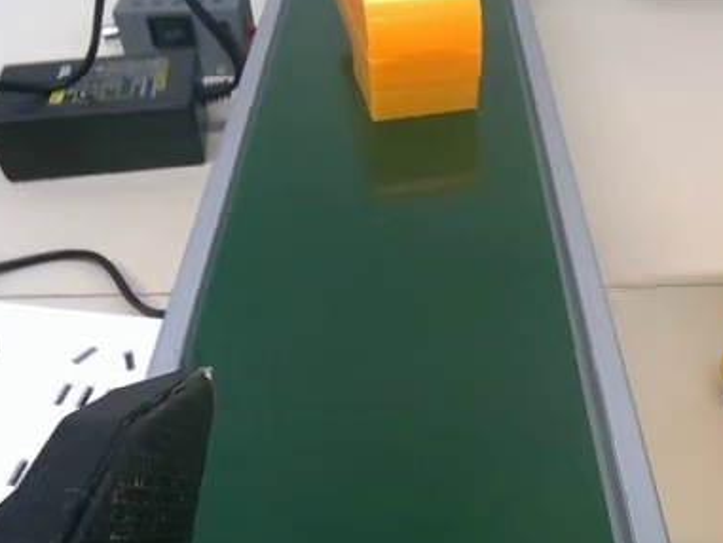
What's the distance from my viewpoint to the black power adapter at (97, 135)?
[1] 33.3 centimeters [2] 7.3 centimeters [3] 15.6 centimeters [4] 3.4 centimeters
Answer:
[1] 33.3 centimeters
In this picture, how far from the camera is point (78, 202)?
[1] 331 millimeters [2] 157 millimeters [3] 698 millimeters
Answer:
[1] 331 millimeters
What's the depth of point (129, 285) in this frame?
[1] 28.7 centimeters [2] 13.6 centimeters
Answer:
[1] 28.7 centimeters
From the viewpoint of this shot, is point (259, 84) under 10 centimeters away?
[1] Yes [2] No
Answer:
[2] No
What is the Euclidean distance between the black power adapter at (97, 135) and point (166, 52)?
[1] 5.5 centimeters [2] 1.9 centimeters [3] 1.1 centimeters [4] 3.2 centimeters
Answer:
[1] 5.5 centimeters
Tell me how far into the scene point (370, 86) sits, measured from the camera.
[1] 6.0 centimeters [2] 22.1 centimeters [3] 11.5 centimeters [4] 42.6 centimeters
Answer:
[2] 22.1 centimeters
